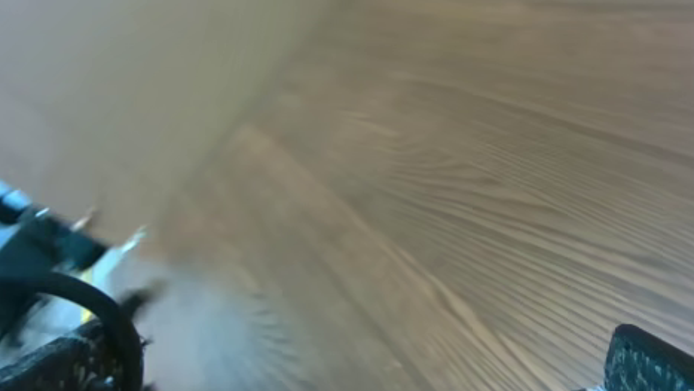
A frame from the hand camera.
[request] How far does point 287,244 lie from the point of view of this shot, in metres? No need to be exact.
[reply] 0.69 m
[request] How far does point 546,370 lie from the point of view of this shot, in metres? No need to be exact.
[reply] 0.37 m
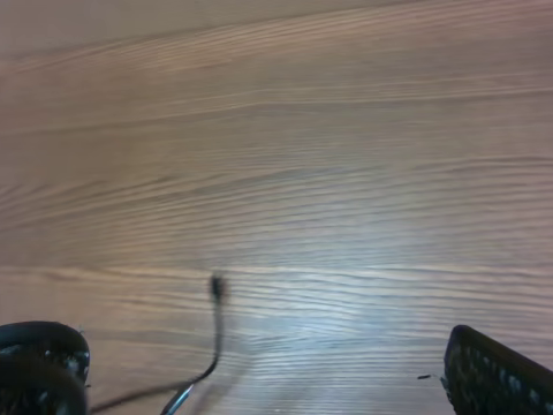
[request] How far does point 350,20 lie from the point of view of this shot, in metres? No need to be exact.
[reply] 0.53 m
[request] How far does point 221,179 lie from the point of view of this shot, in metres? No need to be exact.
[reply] 0.47 m
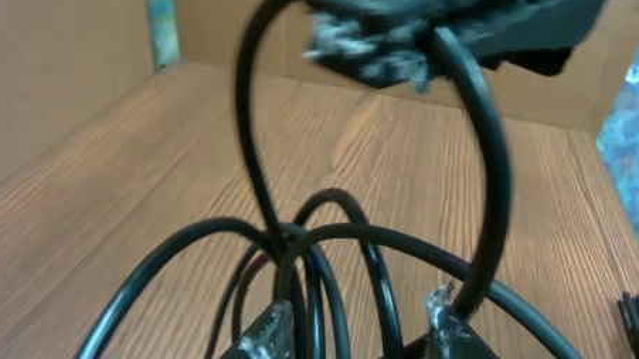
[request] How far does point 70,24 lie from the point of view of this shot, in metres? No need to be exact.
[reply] 0.65 m
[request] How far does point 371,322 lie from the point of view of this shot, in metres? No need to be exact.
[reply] 0.46 m
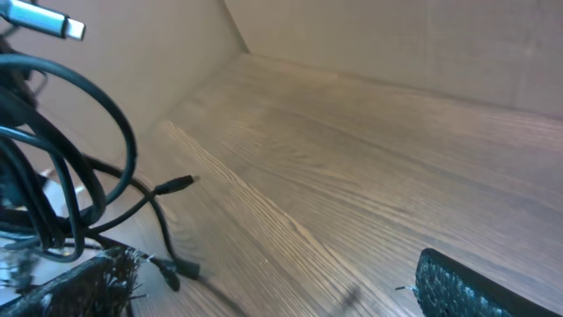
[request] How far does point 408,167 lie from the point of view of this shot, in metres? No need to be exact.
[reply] 0.49 m
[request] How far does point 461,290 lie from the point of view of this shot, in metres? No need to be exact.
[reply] 0.07 m
